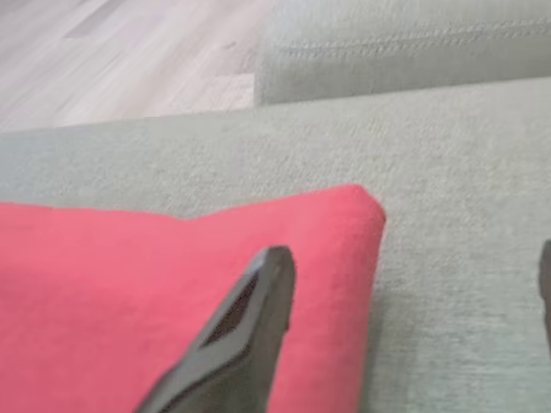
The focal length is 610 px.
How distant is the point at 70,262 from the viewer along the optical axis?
194mm

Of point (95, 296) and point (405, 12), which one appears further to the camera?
point (405, 12)

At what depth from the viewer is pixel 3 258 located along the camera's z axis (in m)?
0.198

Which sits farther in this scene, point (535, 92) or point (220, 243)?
point (535, 92)

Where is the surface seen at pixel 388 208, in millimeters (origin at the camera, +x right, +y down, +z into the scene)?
(44, 1, 233)

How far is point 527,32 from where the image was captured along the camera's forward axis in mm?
422

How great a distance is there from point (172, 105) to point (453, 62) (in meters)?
0.890

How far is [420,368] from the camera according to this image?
170 mm

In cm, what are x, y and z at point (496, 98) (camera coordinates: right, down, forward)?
(11.2, -5.6, 29.5)

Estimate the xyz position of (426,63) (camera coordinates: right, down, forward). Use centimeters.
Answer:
(11.5, -11.1, 45.5)

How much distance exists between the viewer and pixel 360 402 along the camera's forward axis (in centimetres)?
16.8

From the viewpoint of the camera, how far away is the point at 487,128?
266mm

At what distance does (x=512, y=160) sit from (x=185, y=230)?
0.133 m

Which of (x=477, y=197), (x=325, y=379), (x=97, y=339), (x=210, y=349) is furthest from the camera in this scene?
(x=477, y=197)

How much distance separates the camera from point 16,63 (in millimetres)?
1717

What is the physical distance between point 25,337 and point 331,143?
162 millimetres

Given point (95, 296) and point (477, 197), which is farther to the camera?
point (477, 197)

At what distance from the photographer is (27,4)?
84.24 inches

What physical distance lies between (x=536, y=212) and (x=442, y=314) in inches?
2.29

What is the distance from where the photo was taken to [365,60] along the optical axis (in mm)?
475

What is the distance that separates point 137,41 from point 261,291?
159.4cm

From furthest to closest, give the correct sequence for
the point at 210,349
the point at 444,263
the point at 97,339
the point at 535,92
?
1. the point at 535,92
2. the point at 444,263
3. the point at 97,339
4. the point at 210,349

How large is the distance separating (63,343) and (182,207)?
0.113m
